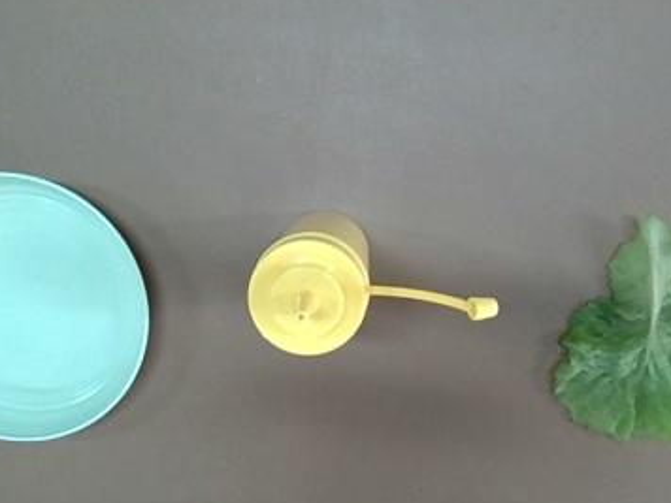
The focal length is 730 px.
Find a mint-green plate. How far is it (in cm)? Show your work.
Position in the image: (10, 291)
Opposite edges: (11, 174), (11, 439)
Apparent size = 439 − 174 = 265 px
Actual size ≈ 19.7 cm
Distance = focal length × actual size / apparent size = 730 × 19.7 / 265 = 54.3 cm
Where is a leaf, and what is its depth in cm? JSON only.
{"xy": [638, 351], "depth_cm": 52.8}
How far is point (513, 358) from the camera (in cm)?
55.1
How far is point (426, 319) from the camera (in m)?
0.55
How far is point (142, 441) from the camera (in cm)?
56.7
